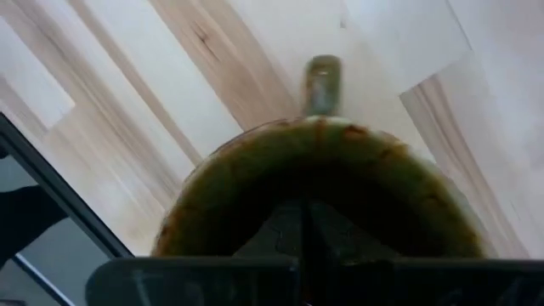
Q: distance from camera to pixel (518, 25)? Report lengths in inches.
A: around 5.7 in
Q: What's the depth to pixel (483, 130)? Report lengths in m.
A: around 0.164 m
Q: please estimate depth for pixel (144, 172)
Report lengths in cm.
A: around 20.3 cm
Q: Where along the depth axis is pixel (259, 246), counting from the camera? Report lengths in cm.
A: around 6.3 cm
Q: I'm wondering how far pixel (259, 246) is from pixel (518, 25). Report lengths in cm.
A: around 17.9 cm
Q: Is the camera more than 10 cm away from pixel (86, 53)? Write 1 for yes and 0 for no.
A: 1
